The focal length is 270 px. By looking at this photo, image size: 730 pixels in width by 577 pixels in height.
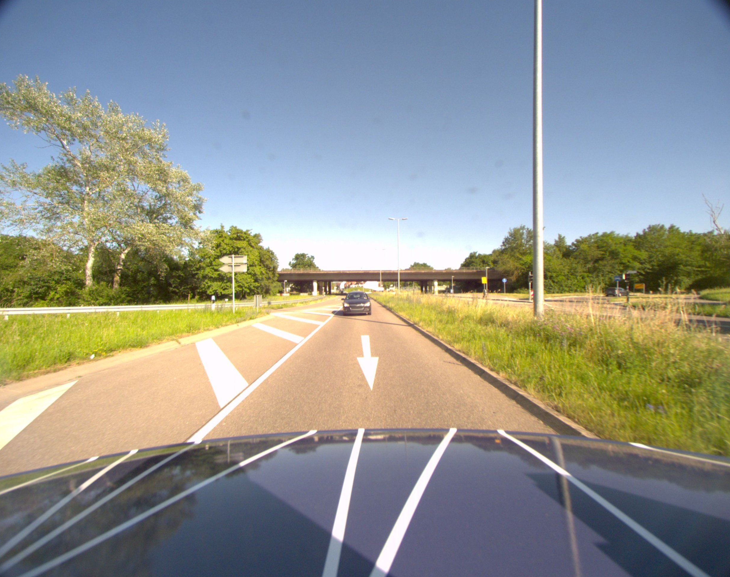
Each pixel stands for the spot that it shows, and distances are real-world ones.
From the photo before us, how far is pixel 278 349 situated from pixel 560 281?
69.0 meters

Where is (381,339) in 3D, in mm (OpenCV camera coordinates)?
(512, 1695, 8880)

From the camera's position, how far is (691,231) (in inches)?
2524

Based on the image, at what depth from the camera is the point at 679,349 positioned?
4.09m

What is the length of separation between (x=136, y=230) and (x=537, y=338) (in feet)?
88.8

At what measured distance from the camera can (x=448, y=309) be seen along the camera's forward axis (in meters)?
12.2

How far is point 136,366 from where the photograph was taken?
21.1ft

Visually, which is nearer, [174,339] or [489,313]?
[174,339]

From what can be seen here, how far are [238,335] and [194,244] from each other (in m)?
19.0

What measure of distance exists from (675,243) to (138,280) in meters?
101

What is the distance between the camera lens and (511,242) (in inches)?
2793

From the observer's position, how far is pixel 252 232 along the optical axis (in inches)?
1551

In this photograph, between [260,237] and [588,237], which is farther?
[588,237]

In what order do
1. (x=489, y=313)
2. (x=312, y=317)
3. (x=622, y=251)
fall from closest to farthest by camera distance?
(x=489, y=313)
(x=312, y=317)
(x=622, y=251)

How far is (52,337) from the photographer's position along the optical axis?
772 centimetres

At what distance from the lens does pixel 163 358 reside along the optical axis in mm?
7150

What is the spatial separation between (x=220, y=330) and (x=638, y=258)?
7972 cm

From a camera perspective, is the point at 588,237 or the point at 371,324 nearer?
the point at 371,324

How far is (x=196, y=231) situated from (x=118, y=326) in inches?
881

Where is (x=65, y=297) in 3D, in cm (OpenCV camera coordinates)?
(-3399, 105, 3025)

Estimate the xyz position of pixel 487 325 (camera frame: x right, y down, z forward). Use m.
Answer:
(3.94, 1.20, 8.84)

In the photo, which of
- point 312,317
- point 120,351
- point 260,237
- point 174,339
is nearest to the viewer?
point 120,351

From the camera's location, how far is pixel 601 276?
2340 inches
